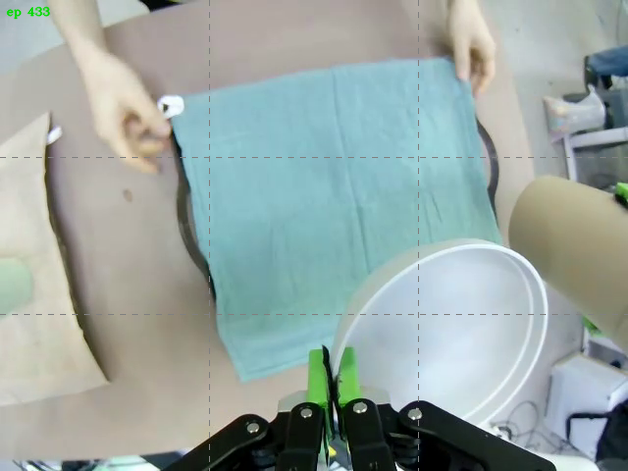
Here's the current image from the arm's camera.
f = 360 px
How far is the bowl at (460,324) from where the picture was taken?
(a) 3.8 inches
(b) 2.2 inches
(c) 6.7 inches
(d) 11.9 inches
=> (c)
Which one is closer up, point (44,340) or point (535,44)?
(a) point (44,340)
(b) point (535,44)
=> (a)
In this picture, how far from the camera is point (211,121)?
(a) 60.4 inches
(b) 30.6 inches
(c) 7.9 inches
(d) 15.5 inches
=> (d)
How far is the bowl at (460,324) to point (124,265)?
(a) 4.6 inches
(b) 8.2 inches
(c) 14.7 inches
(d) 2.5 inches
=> (c)
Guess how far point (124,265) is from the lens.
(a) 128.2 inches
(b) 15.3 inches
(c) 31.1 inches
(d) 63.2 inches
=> (b)
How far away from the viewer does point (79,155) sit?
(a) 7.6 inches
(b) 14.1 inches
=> (b)
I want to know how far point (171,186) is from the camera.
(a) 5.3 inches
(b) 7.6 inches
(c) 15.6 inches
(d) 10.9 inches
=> (c)
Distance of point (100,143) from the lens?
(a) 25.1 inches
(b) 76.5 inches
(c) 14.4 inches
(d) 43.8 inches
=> (c)
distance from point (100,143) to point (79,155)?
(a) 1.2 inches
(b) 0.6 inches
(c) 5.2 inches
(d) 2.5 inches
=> (a)
